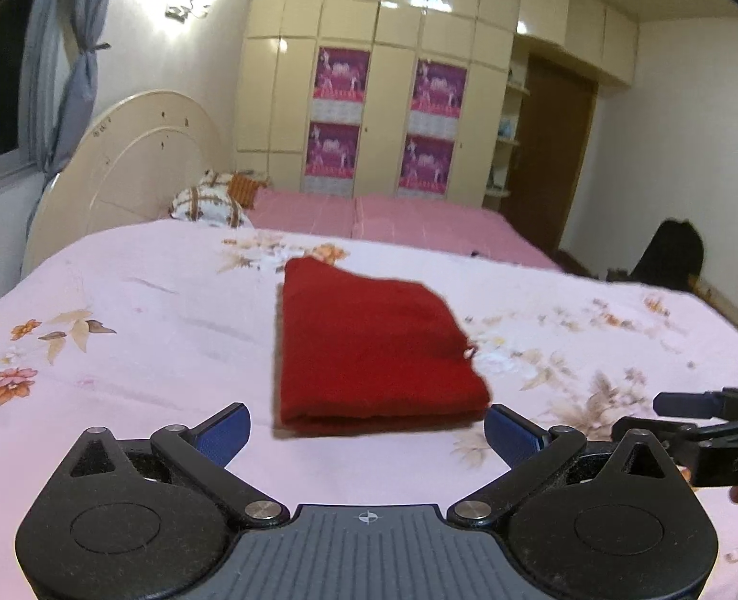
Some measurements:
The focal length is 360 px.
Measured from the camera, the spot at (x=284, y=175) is 273.2 cm away.
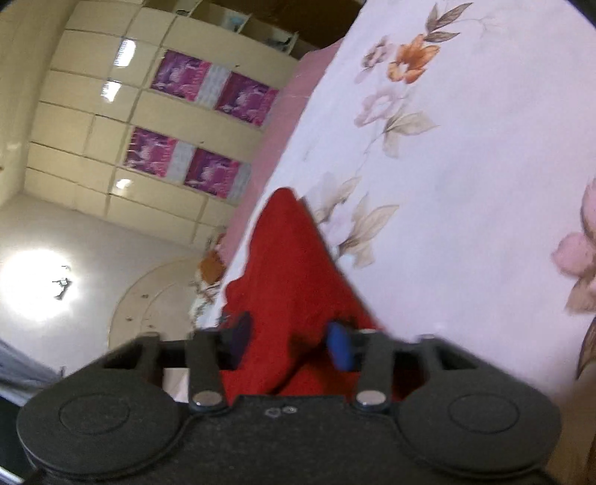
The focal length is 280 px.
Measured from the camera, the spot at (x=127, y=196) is 230.3 cm away.
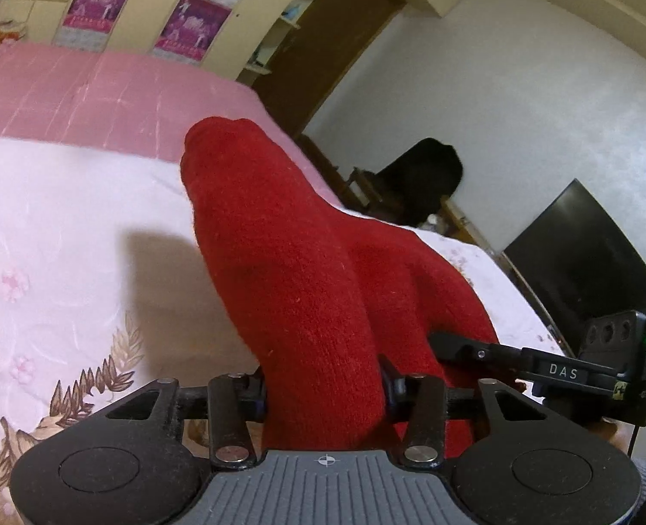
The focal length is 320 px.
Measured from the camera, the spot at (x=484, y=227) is 211.0 cm away.
